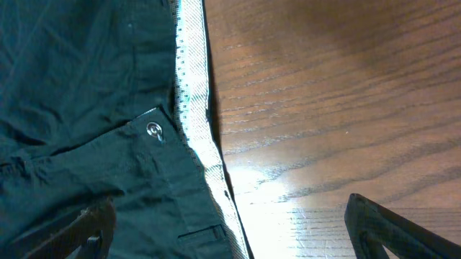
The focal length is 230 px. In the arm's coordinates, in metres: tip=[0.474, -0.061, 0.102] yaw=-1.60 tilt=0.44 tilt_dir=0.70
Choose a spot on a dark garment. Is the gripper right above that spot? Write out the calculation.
Dark garment: at (87, 50)
Spot straight below the gripper: (267, 157)
Error right in the picture ≈ -0.186 m
Error up in the picture ≈ 0.099 m
Picture right, in the arm's axes = (cos(yaw), sin(yaw)) = (cos(-1.60), sin(-1.60)) = (-0.029, -1.000)
Picture up, in the arm's axes = (-sin(yaw), cos(yaw)) = (1.000, -0.029)
Move = error right × picture right + error up × picture up = -0.186 × (-0.029, -1.000) + 0.099 × (1.000, -0.029) = (0.104, 0.183) m
Goal = tip + move = (0.474, -0.061) + (0.104, 0.183) = (0.578, 0.122) m
Distance to move = √(0.104² + 0.183²) = 0.210 m
Lined up (within 0.02 m)? 0.210 ≥ 0.02, so no
